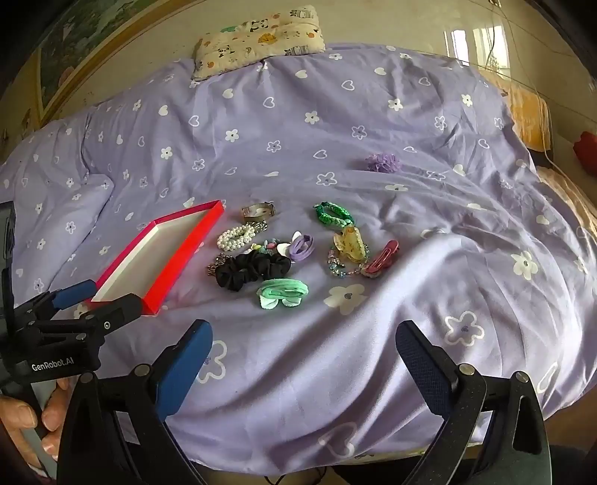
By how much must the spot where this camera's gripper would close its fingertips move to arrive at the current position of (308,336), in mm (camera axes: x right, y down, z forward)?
(3, 32, 58)

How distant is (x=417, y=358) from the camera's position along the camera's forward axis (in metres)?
0.081

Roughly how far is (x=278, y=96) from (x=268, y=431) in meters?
0.750

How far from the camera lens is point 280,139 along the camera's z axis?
1.966 ft

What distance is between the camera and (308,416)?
148mm

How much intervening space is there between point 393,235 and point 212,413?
0.285 meters

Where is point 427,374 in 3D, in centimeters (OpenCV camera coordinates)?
(4.9, 4.7, 7.2)

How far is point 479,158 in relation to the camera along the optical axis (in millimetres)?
449

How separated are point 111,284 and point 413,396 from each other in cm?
50.3

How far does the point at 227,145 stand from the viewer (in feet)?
1.995

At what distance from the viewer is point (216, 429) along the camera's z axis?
14.1 centimetres

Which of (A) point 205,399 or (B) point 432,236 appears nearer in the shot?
(A) point 205,399

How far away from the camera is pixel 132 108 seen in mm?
517

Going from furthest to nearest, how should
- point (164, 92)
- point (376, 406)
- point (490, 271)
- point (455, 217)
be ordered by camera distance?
point (164, 92), point (455, 217), point (490, 271), point (376, 406)

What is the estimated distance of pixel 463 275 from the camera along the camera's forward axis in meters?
0.207

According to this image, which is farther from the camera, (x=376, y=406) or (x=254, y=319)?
(x=254, y=319)

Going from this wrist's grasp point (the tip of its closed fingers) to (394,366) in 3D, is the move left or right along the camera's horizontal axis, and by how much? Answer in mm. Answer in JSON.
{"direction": "right", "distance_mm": 70}

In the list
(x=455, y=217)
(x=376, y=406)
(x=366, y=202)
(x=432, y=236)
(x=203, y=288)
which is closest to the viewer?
(x=376, y=406)

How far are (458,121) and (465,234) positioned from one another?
1.516ft

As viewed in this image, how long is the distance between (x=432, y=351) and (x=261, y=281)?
0.684 feet

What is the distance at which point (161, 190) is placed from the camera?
1.998 ft

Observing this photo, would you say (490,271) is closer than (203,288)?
Yes

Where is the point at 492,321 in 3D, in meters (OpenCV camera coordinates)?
(0.180, 0.062, 0.157)

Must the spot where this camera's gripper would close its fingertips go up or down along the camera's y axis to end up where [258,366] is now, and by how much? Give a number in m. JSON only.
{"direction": "down", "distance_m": 0.054}

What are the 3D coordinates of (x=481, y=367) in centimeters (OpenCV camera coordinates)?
(14.9, 9.3, 13.2)

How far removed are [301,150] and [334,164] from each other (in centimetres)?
13.0

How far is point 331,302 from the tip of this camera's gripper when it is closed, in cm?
8.4
